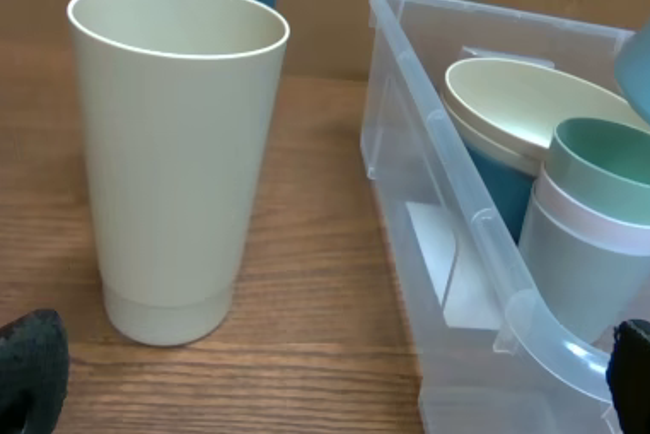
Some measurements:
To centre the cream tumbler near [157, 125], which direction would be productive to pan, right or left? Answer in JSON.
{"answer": "left"}
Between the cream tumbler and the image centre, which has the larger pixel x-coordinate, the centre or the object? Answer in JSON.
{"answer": "the centre"}
